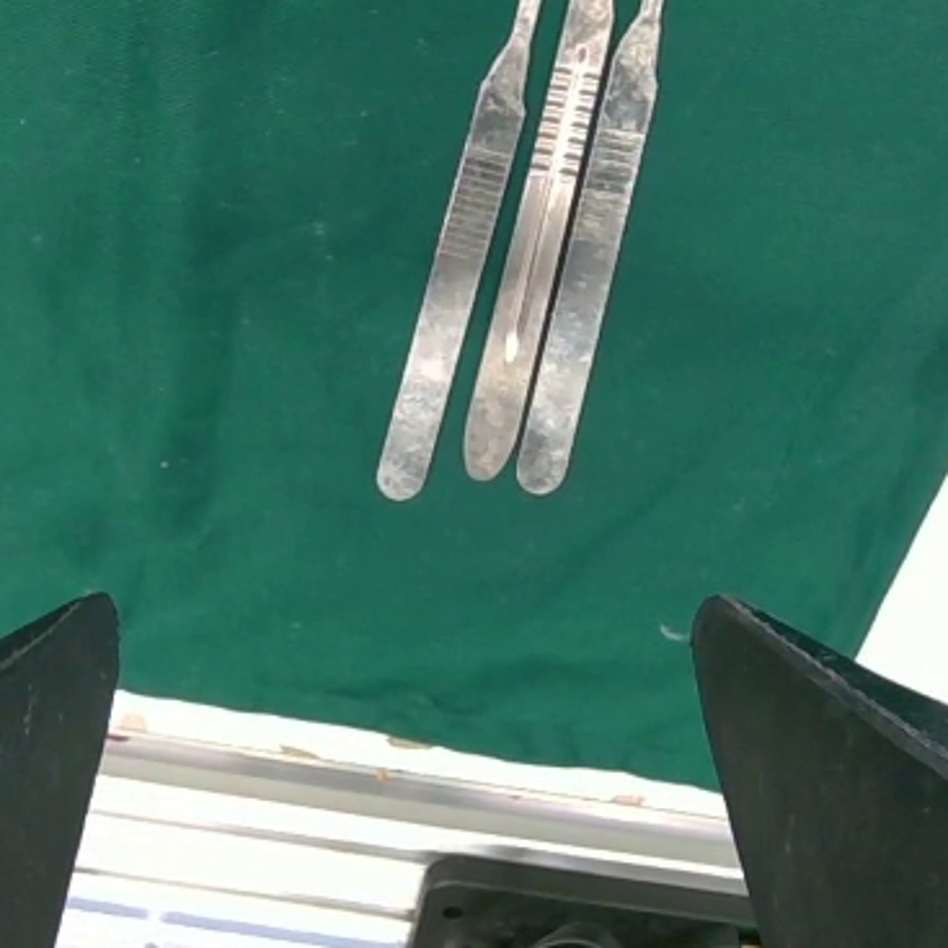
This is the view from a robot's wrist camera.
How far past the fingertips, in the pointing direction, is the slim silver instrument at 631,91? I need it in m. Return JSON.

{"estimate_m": 0.097}

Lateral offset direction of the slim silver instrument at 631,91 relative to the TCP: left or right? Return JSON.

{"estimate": "right"}

